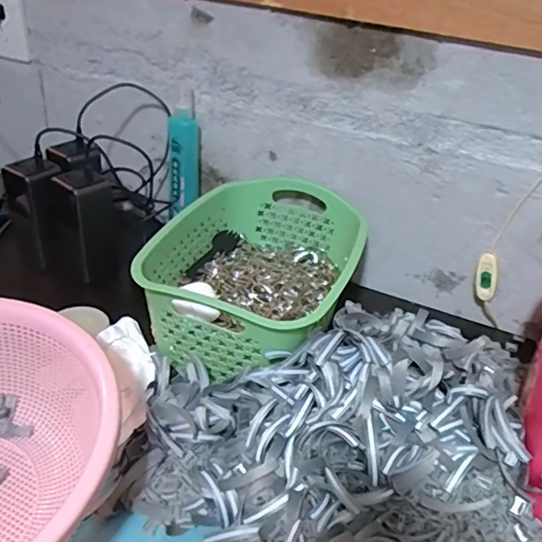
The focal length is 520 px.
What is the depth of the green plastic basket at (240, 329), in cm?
58.6
